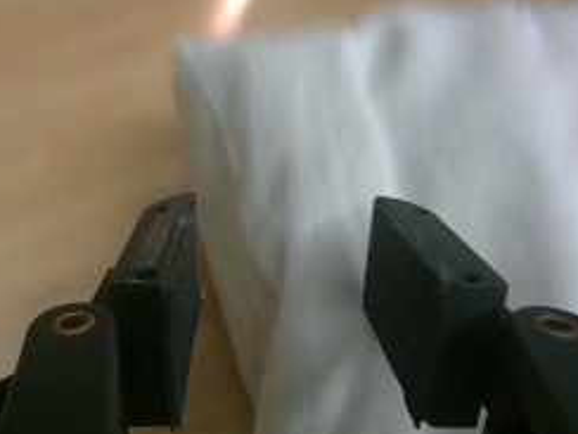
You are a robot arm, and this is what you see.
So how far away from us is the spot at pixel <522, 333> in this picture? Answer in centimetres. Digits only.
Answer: 7.1
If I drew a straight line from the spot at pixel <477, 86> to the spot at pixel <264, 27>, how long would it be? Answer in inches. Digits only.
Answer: 5.5
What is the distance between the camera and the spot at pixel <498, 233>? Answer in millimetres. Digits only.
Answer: 201
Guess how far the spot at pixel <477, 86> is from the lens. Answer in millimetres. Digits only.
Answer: 220
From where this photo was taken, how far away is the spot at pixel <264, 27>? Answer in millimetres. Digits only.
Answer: 306
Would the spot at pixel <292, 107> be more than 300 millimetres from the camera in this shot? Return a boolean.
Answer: False
